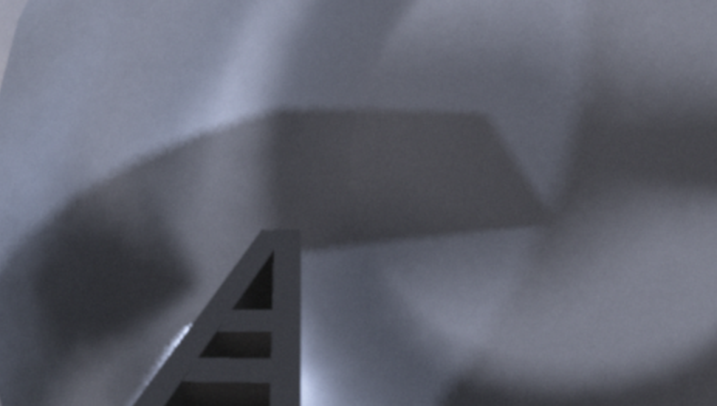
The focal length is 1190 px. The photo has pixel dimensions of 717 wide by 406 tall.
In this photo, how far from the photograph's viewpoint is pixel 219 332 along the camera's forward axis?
127 mm

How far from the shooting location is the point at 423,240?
163mm

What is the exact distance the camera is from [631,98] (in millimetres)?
159

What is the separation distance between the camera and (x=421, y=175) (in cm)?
15.9

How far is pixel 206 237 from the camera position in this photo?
0.15 meters

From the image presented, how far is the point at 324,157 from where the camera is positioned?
0.511 ft

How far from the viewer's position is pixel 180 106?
141mm

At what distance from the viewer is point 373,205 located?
16.0 cm

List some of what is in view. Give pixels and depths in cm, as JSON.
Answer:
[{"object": "bowl", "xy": [465, 129], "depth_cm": 15.7}]
